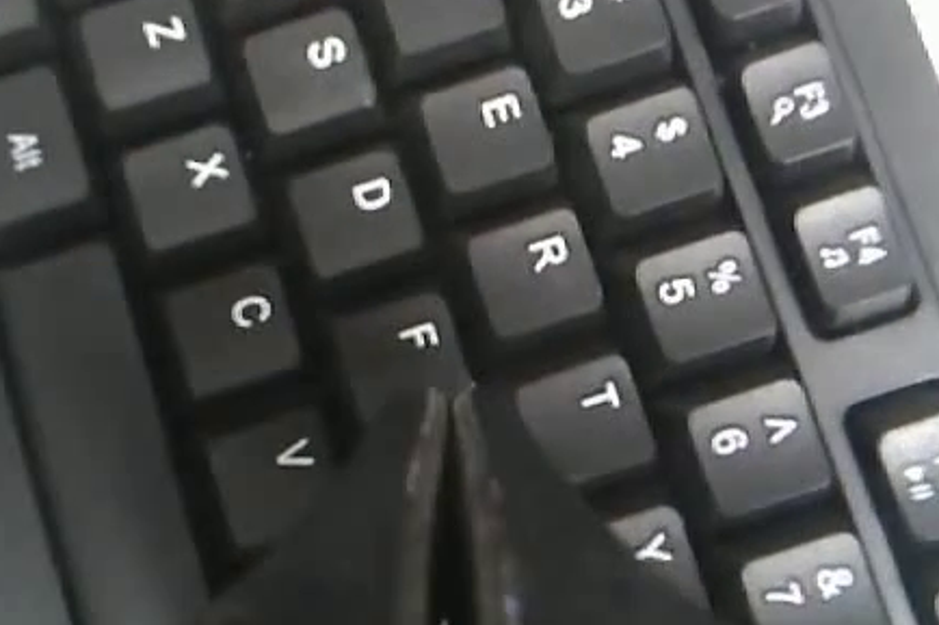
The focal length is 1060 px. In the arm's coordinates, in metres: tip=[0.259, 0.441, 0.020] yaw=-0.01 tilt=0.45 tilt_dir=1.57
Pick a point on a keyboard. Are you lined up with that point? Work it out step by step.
Keyboard: at (271, 87)
Spot straight below the gripper: (447, 510)
Offset right in the image ≈ -0.024 m
Offset up in the image ≈ 0.051 m
Image right, in the arm's axes = (cos(yaw), sin(yaw)) = (cos(-0.01), sin(-0.01)) = (1.000, -0.010)
Image up, in the arm's axes = (-sin(yaw), cos(yaw)) = (0.010, 1.000)
Move = offset right × image right + offset up × image up = -0.024 × (1.000, -0.010) + 0.051 × (0.010, 1.000) = (-0.023, 0.051) m
Goal = tip + move = (0.259, 0.441) + (-0.023, 0.051) = (0.236, 0.492) m
Distance to move = √((-0.023)² + 0.051²) = 0.056 m
Lined up (within 0.02 m)? 0.056 ≥ 0.02, so no
